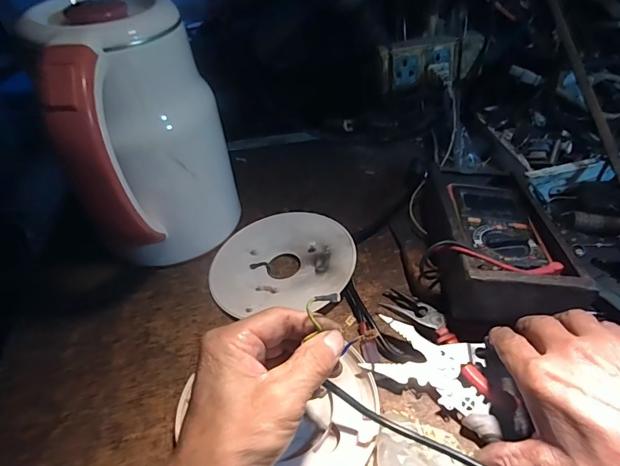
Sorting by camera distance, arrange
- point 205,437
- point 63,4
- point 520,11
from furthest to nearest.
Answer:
point 520,11 → point 63,4 → point 205,437

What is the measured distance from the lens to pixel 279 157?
0.60 meters

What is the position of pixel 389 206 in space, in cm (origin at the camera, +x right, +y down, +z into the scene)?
(9.7, -3.0, 50.6)

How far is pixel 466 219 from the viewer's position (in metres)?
0.41

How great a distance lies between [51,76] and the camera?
29.5cm

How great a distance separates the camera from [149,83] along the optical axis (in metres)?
0.38

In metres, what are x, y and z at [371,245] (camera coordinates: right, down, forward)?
(0.070, 0.015, 0.467)

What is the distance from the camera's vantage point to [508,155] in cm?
52.5

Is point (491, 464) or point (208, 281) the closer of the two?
point (491, 464)

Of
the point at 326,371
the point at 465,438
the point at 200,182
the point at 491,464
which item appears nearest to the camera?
the point at 326,371

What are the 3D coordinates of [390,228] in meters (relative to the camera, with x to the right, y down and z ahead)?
(0.094, -0.004, 0.478)

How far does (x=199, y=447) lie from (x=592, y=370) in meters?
0.23

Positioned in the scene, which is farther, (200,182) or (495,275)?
(200,182)

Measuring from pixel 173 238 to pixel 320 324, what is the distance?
0.23 metres

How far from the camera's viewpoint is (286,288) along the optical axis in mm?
417

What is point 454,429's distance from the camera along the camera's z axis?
31.0 cm

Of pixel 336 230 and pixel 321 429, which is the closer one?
pixel 321 429

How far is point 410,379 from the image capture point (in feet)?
1.08

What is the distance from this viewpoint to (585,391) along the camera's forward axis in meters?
0.23

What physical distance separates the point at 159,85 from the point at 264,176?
0.20 metres

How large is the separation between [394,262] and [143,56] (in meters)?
0.30

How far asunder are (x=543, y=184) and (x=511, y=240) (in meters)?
0.15

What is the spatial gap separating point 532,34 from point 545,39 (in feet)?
0.07
